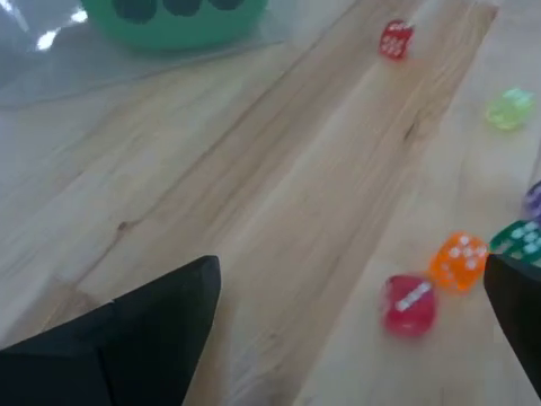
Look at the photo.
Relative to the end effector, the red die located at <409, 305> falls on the right.
